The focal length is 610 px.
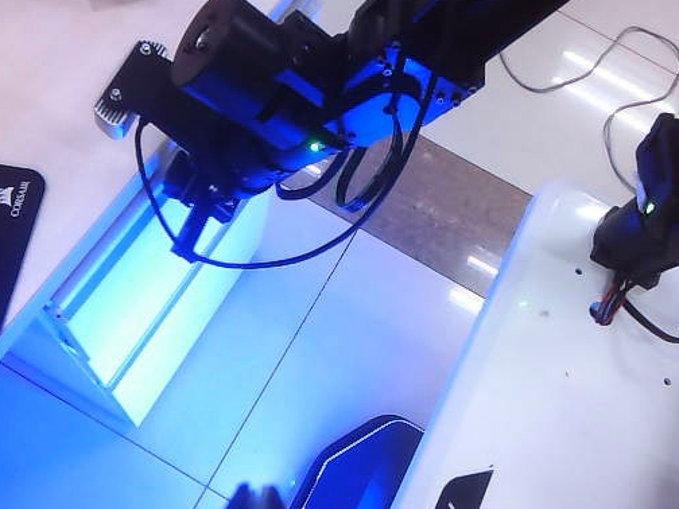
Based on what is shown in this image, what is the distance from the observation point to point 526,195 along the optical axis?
1.44 m

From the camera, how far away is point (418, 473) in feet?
1.39

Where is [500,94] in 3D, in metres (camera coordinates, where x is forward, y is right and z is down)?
(1.540, 0.400, -0.398)

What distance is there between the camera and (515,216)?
1.41 m

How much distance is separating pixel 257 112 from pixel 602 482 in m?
0.35

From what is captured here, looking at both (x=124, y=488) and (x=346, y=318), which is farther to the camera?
(x=346, y=318)

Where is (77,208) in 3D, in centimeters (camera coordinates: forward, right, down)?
(45.1, -19.5, -3.5)

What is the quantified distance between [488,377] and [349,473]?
0.67 metres

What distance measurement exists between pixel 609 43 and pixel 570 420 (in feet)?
4.97

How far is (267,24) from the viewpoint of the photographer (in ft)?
1.07

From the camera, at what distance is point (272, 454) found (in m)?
1.10

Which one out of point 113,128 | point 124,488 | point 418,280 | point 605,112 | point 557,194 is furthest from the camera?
point 605,112

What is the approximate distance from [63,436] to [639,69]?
163.1 centimetres

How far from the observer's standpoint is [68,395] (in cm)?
107.6

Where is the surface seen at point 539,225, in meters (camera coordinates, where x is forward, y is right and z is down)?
(0.521, 0.168, -0.024)

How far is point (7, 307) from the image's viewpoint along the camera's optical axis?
0.41 metres

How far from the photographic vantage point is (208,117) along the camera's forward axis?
419 millimetres

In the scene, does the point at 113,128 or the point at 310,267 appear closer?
the point at 113,128

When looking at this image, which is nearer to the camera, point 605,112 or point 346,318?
point 346,318

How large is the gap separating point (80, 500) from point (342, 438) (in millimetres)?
460

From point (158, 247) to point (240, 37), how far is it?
1.185 ft

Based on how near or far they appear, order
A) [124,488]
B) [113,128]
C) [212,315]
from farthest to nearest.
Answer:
[212,315] > [124,488] > [113,128]

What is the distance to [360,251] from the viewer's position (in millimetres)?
1297
